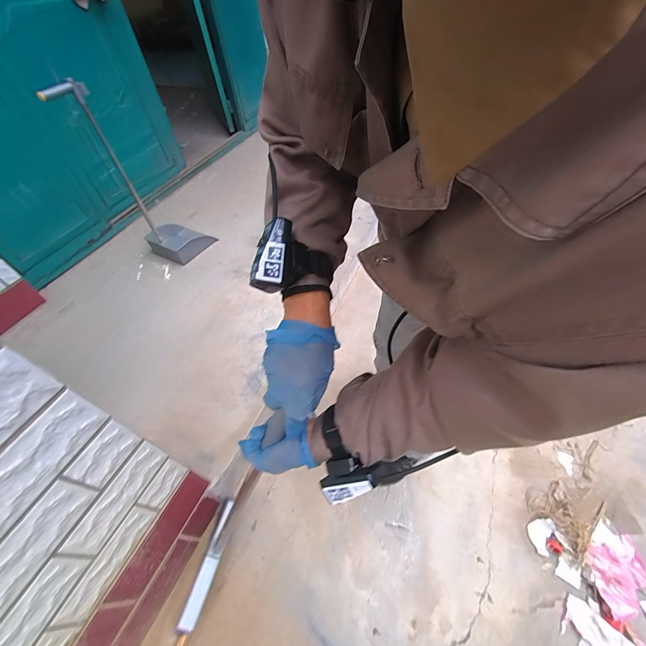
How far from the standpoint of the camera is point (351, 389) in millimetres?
356

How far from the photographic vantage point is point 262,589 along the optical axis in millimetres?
866

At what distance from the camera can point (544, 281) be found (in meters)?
0.142

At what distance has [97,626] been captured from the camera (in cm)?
65.0

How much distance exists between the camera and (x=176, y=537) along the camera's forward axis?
82.7 cm

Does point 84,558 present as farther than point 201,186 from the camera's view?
No

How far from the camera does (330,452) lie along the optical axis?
14.08 inches

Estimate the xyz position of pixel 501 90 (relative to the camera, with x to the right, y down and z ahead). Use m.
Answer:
(0.062, -0.081, 0.108)

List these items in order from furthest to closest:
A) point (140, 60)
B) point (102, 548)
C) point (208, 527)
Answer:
point (140, 60) → point (208, 527) → point (102, 548)

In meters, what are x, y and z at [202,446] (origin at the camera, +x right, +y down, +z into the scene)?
(-0.381, 0.391, 0.978)

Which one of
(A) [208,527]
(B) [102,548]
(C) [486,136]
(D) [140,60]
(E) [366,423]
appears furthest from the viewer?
(D) [140,60]

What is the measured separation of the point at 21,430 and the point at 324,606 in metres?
0.862

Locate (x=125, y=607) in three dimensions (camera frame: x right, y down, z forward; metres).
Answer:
(-0.457, 0.658, 0.714)

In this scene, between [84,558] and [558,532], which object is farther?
[558,532]

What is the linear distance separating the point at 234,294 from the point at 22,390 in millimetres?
1071

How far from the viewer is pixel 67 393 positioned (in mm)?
455

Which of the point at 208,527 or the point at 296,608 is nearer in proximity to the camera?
the point at 296,608

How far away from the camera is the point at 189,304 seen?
1429mm

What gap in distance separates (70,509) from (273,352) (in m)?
0.505

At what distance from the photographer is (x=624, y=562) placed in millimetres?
869

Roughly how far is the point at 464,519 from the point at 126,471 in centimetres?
95.0

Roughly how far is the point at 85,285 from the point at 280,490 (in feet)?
4.702

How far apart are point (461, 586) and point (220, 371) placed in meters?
1.006
